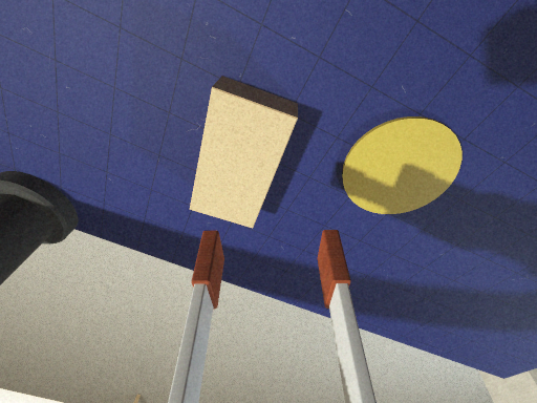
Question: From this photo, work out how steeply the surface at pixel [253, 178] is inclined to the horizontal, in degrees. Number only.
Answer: 0

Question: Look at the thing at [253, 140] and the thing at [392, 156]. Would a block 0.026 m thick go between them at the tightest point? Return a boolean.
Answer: True

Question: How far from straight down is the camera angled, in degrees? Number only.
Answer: 38

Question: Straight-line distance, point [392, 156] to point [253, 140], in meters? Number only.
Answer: 0.118

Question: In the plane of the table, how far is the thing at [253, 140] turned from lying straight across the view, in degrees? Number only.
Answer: 72

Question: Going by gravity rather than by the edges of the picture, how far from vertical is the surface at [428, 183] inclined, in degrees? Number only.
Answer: 90

